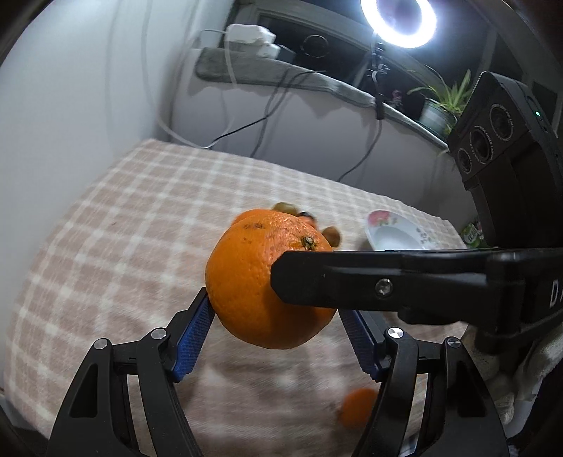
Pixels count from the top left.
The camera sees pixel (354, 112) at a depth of 45 cm.
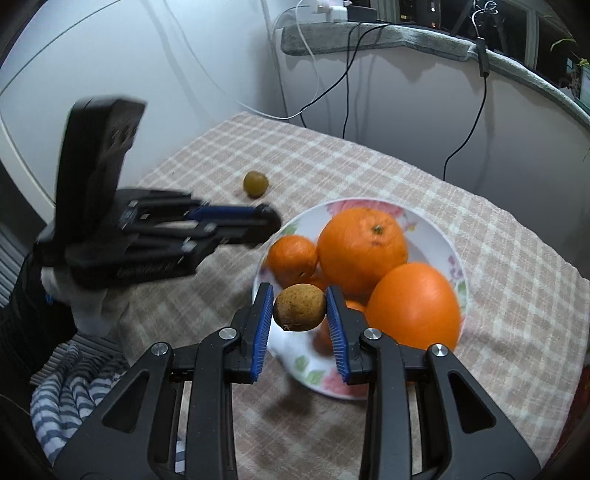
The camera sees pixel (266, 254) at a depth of 19 cm.
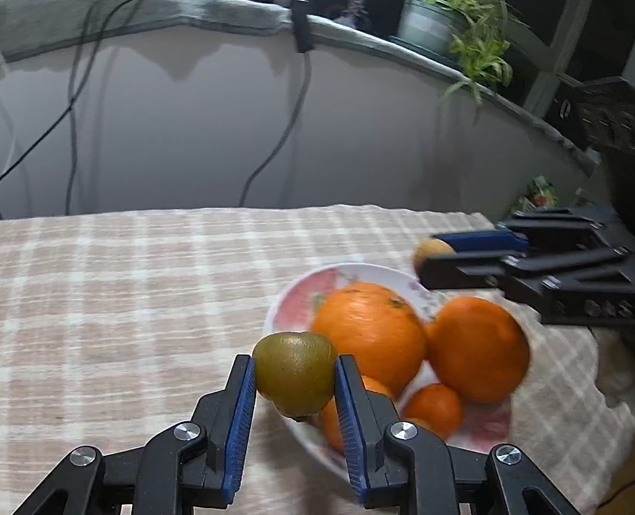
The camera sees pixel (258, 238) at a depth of 31 cm.
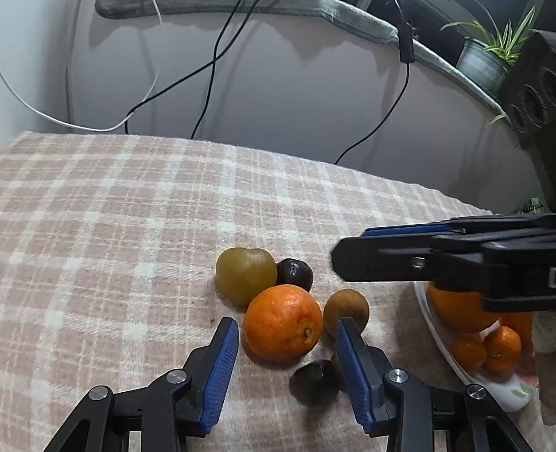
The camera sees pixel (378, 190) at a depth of 29 cm.
